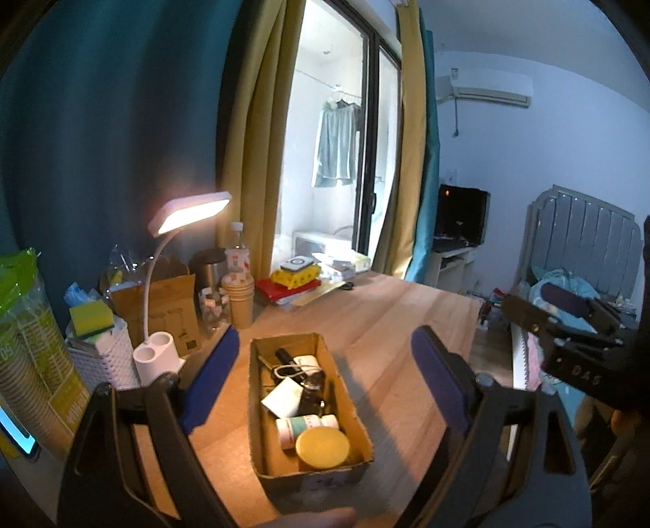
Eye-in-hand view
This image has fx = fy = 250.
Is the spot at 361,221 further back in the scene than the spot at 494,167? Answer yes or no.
no

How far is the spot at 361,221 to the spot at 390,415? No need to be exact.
1.2 metres

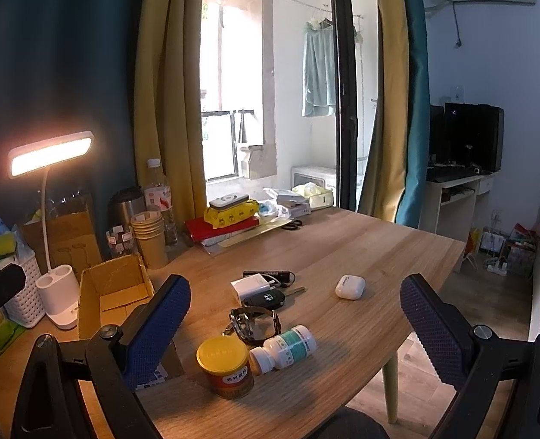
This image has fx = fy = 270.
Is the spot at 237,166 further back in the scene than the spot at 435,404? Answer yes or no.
yes

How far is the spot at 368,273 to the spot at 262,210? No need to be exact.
0.4 metres

